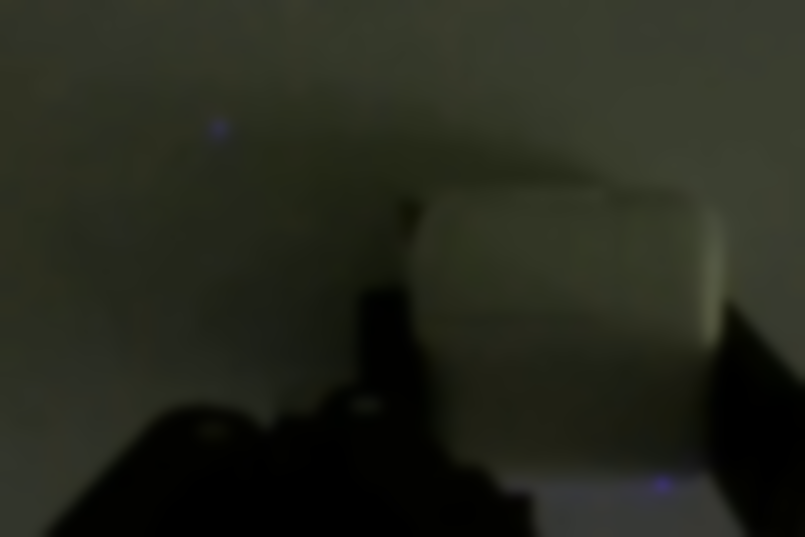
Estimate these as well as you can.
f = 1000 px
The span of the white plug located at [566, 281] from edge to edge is 1.7 inches.
